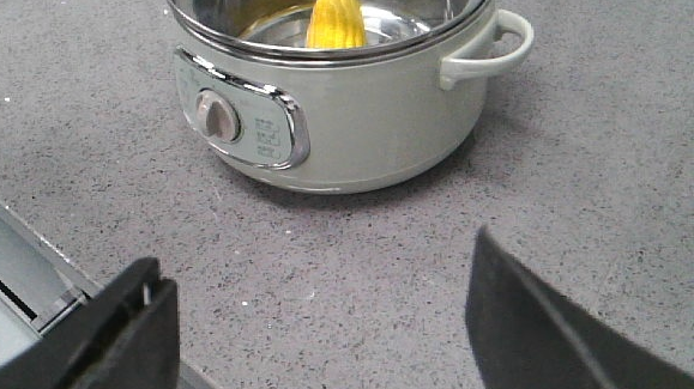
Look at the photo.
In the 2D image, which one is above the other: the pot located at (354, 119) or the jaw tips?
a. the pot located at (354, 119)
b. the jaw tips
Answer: a.
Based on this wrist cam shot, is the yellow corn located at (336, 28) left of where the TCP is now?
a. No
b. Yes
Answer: a.
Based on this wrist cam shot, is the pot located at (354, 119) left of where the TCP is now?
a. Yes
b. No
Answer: b.
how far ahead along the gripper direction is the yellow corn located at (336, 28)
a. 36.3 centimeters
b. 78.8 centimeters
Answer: a.
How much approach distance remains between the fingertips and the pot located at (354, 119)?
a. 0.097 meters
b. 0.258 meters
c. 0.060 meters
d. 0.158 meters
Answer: b.
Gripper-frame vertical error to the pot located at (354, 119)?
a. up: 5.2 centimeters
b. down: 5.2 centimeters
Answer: b.
